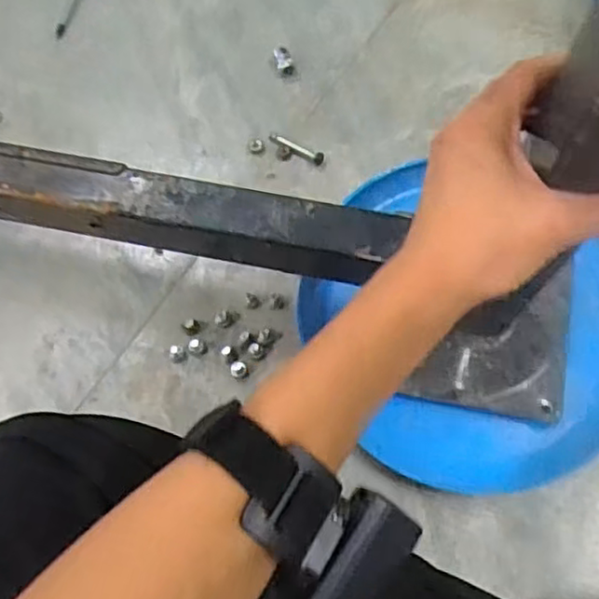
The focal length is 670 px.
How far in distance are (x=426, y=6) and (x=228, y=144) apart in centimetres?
27.2

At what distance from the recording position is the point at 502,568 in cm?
53.0

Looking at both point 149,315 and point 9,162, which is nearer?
point 9,162

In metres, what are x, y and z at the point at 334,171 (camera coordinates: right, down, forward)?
(0.035, -0.126, 0.660)

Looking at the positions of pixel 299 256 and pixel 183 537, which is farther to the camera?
pixel 299 256

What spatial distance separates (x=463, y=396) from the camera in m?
0.55

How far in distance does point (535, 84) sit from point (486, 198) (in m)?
0.07

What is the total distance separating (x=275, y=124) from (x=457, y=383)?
0.32m

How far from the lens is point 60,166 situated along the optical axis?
1.674ft

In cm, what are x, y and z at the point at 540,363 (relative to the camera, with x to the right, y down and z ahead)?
(19.9, 5.3, 55.6)

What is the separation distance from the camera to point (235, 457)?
0.25 metres

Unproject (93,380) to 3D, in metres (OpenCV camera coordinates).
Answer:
(-0.180, 0.071, 0.590)

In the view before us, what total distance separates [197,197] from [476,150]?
25.3 centimetres

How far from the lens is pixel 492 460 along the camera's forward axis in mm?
550

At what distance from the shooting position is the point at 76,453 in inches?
14.55

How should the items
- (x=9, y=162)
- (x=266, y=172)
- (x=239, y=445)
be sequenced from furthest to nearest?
(x=266, y=172)
(x=9, y=162)
(x=239, y=445)

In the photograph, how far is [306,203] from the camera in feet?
1.61

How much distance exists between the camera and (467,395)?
0.55 metres

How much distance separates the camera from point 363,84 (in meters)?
0.69

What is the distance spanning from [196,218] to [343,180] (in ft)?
0.70

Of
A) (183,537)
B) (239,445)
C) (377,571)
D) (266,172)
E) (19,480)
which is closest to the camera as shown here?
(183,537)

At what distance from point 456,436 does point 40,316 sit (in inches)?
15.06

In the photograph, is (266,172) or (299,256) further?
(266,172)
